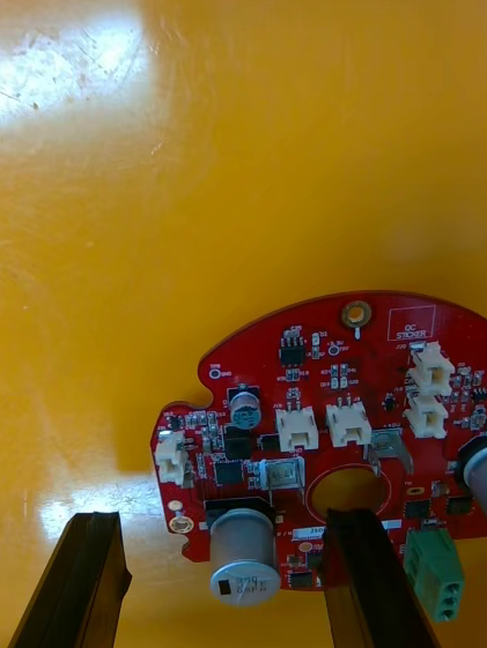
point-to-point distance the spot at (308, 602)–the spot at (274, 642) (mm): 18
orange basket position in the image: Orange basket not visible
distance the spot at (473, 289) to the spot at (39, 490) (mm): 120
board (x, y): (341, 416)
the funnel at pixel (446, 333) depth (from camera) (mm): Not in the image
